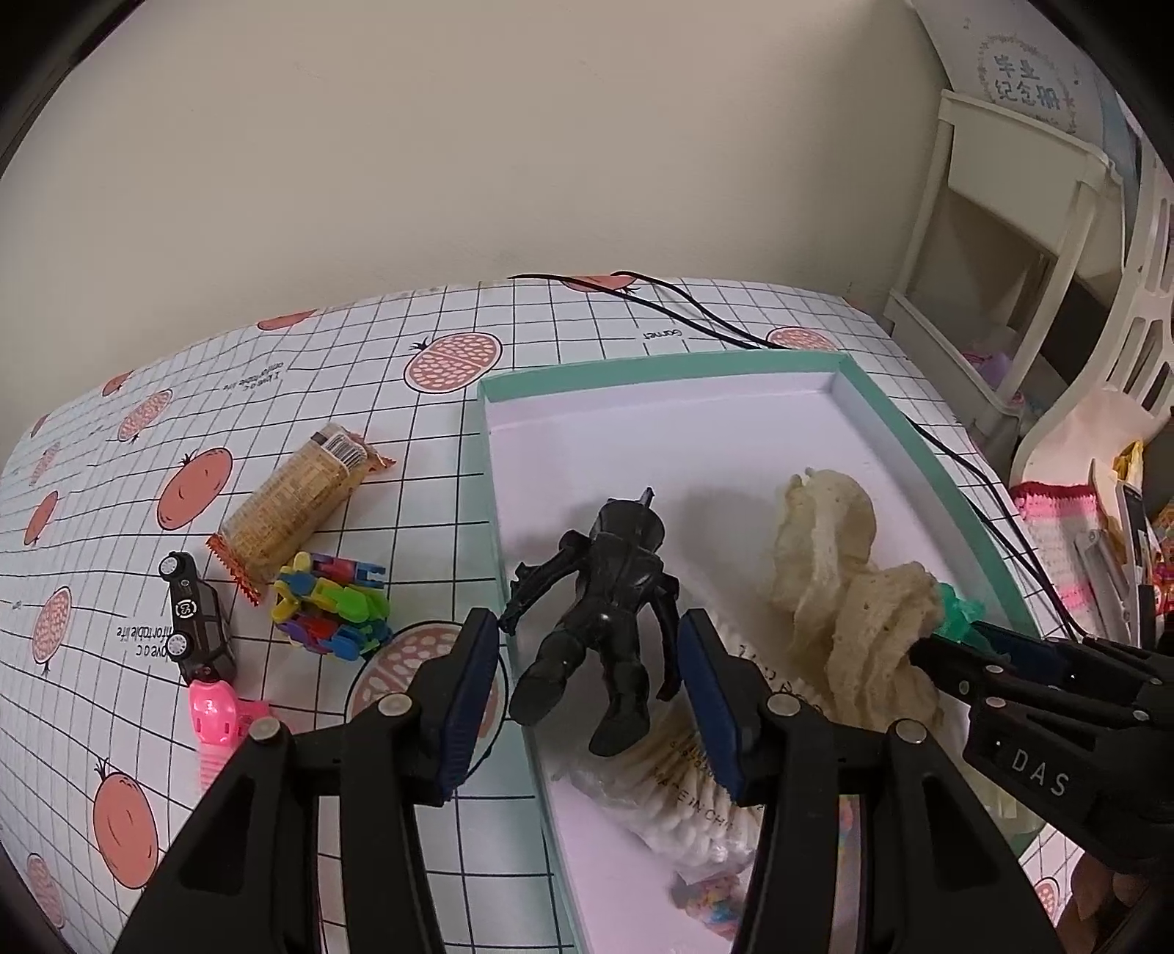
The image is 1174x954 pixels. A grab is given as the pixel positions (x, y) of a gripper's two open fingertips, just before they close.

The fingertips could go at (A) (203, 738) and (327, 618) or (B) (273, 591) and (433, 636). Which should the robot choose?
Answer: B

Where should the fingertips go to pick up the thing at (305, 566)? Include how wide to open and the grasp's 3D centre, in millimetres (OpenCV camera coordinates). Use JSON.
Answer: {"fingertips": [[277, 682], [418, 546]], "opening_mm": 85, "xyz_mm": [-95, 44, 158]}

